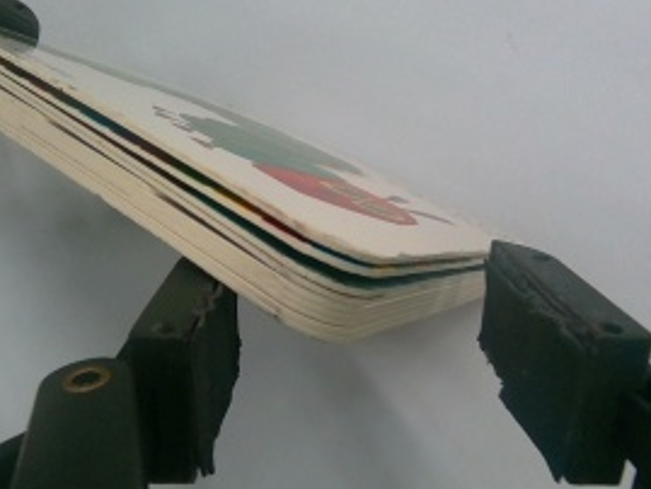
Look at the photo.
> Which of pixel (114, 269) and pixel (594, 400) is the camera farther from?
pixel (114, 269)
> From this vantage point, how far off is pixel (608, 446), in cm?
7.1 cm
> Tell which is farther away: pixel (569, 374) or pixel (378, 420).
pixel (378, 420)
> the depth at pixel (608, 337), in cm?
6.8 cm
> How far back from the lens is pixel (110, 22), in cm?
33.6 cm
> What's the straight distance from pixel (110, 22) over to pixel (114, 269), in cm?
20.6 cm
